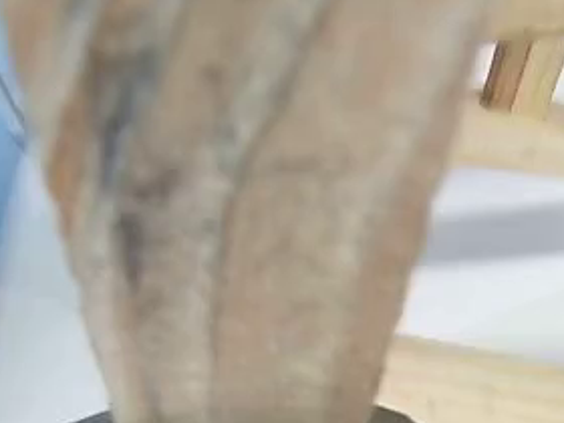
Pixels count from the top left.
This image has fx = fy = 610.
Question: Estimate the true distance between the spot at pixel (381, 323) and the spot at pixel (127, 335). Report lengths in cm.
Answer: 2.7 cm.

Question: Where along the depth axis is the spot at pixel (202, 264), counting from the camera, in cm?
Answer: 6.0 cm.

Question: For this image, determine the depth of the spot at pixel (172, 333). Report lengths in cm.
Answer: 6.2 cm.

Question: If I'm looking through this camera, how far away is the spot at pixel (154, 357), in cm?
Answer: 6.3 cm.

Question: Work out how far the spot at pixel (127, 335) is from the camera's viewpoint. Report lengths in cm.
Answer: 6.2 cm.

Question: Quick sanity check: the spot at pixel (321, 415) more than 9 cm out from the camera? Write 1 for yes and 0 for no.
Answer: 0

